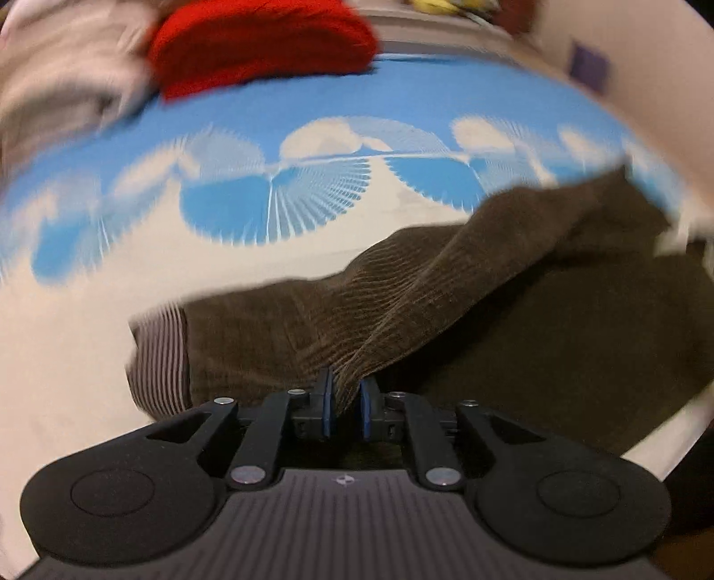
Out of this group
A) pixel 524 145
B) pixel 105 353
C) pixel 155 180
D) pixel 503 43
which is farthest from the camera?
pixel 503 43

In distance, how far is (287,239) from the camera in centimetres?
35.7

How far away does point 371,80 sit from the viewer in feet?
2.26

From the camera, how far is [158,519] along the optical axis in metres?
0.04

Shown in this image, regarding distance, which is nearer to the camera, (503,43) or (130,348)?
(130,348)

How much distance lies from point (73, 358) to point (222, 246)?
0.707 feet

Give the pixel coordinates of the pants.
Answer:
(402, 312)

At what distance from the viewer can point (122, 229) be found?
37.0 cm

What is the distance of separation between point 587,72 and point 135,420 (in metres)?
1.79

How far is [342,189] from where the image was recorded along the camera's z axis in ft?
1.35

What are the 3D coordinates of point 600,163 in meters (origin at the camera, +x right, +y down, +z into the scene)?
(0.547, -0.301, 0.530)

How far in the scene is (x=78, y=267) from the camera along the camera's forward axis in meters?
0.33

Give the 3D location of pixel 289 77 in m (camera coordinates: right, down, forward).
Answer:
(-0.159, -0.571, 0.703)

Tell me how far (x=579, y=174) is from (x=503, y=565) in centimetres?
66.4

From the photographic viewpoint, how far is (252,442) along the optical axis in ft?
0.24

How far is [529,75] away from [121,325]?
1.39m

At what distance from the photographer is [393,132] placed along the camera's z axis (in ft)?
1.69

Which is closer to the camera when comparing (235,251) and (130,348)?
(130,348)
